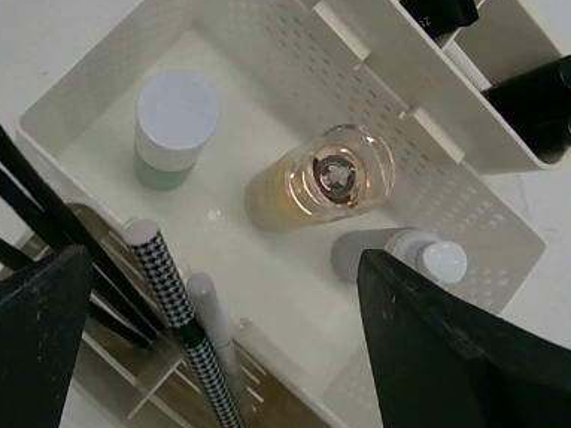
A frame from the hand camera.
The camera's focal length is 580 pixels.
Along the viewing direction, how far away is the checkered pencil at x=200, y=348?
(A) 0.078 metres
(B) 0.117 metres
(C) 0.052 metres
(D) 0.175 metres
D

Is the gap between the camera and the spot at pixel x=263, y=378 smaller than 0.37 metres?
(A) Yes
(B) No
A

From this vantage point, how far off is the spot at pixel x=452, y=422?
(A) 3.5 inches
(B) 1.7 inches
A

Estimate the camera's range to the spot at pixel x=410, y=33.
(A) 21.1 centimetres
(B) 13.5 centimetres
A

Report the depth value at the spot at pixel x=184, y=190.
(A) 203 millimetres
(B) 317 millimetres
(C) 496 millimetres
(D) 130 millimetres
B

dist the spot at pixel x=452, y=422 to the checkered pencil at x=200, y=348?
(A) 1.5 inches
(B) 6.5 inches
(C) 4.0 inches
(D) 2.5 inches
C

